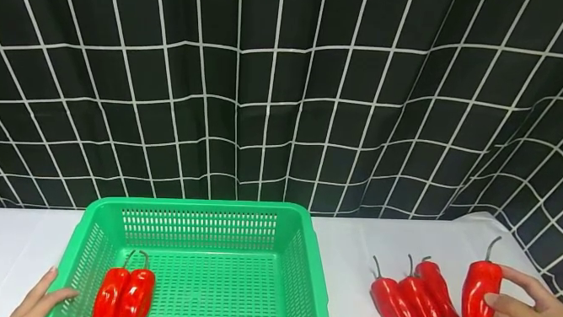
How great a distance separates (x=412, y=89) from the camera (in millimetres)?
619

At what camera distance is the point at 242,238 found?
0.648m

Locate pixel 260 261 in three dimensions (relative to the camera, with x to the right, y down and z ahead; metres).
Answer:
(-0.035, 0.190, 0.651)

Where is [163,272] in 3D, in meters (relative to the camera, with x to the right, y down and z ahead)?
(-0.187, 0.200, 0.603)

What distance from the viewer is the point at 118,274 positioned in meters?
0.558

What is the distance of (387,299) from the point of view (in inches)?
23.15

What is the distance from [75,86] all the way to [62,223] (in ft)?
0.983

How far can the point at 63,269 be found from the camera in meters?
0.482

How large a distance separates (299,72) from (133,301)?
16.70 inches

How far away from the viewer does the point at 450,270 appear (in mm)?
684

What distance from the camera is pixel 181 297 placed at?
57.1 cm

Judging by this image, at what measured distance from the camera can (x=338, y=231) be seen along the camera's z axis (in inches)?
28.77

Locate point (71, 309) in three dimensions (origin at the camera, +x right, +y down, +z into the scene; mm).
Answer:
(-265, 210, 457)

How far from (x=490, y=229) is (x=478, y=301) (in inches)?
14.31

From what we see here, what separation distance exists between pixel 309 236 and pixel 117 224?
308mm

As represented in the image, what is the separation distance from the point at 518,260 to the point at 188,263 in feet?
1.850

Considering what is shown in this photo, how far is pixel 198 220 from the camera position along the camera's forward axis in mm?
626

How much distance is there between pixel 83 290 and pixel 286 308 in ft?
0.952
